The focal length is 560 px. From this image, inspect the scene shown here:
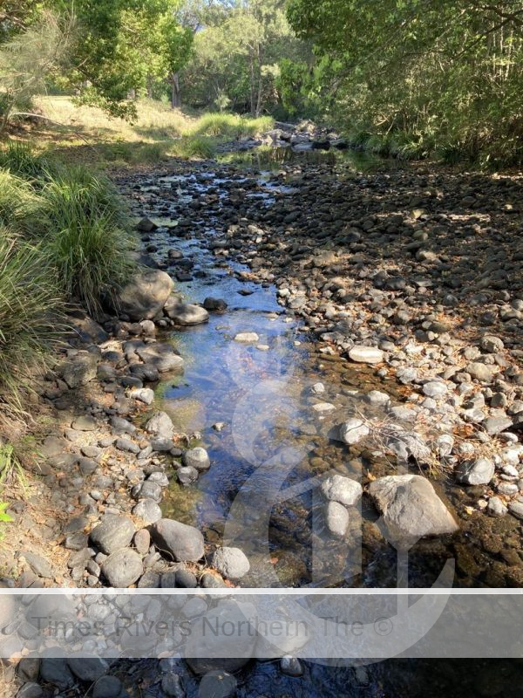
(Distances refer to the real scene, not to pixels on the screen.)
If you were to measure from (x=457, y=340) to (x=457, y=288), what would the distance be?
4.36 feet

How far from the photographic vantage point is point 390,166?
16.8m

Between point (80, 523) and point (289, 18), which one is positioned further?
point (289, 18)

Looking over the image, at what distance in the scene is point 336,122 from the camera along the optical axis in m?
17.5

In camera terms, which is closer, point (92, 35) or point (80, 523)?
point (80, 523)

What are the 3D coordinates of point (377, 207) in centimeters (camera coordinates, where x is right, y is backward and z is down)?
(221, -1057, -269)

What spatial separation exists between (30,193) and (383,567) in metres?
5.75

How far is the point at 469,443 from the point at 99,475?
8.48 ft

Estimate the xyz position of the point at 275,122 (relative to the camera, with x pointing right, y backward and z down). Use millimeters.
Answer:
(955, -36969, -15021)

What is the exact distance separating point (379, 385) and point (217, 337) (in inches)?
76.0

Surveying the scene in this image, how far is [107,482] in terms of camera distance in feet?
11.9

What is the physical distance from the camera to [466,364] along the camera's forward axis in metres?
5.08

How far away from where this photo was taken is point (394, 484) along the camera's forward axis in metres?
3.57

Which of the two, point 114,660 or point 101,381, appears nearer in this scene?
point 114,660

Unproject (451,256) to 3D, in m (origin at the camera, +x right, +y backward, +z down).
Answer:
(2.59, -7.56, -1.26)

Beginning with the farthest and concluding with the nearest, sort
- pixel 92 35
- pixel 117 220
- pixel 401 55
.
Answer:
pixel 92 35 → pixel 401 55 → pixel 117 220

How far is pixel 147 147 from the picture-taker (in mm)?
20984

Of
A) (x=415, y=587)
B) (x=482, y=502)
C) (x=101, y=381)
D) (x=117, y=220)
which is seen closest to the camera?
(x=415, y=587)

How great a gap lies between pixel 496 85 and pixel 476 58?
1.33 m

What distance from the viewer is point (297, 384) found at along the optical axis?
4992 mm

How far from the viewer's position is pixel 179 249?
8.99 m

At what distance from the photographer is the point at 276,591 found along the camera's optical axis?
2877 mm

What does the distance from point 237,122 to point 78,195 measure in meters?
25.9
